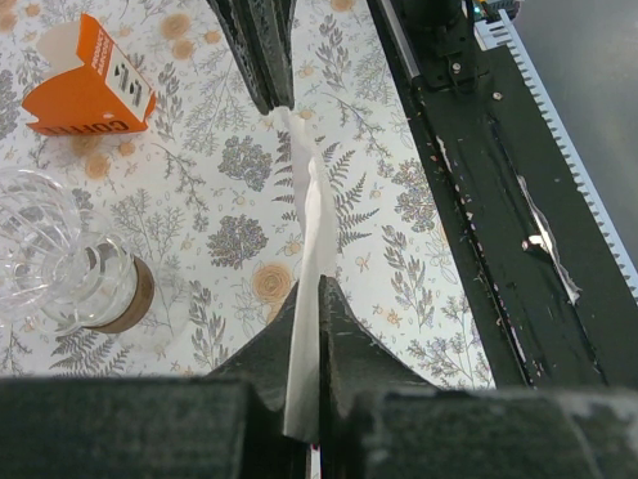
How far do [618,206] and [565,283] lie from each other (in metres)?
0.098

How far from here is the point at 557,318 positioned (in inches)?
17.91

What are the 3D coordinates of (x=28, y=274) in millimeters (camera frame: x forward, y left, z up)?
(342, 197, -24)

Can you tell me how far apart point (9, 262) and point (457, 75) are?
1.484ft

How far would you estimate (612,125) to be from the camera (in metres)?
0.507

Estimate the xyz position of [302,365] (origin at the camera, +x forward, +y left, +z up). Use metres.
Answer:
(0.088, 0.003, -0.022)

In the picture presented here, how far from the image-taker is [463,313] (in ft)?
1.542

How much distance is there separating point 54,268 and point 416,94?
399 mm

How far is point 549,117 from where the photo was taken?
0.518 metres

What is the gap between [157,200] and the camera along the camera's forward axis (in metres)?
0.549

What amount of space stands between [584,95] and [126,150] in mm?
505

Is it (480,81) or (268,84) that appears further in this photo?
(480,81)

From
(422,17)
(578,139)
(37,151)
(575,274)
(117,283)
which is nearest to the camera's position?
(117,283)

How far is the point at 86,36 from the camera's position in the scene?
18.21 inches

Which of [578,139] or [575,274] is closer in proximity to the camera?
[575,274]

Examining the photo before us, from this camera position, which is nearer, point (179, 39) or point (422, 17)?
point (422, 17)

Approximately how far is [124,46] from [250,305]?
0.375 m

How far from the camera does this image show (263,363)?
86mm

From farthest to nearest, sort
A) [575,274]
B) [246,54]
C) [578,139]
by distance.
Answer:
1. [578,139]
2. [575,274]
3. [246,54]

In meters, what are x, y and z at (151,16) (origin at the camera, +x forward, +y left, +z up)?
(0.636, 0.215, 0.286)

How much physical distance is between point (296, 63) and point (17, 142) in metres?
0.346

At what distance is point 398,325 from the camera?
0.475 meters

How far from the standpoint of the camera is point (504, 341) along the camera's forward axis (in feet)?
1.520
